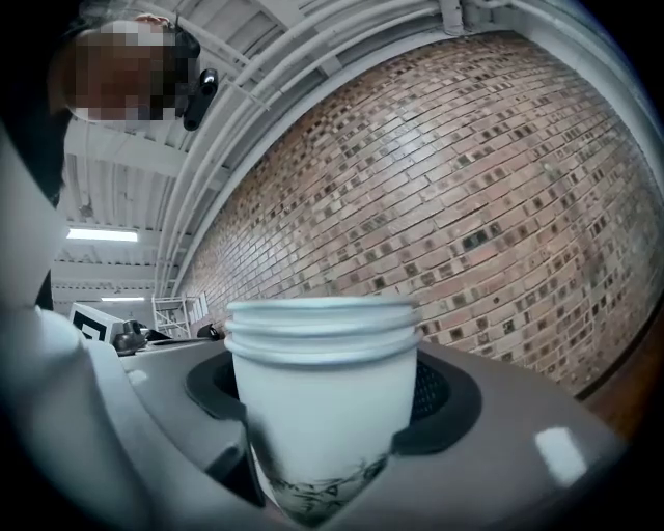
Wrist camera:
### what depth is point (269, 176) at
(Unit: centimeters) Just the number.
101.5

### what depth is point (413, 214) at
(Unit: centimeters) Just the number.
54.9

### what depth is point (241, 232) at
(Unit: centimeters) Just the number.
116.3

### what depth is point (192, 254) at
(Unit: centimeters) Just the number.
197.4

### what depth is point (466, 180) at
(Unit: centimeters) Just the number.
44.2

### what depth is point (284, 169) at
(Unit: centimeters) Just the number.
93.3

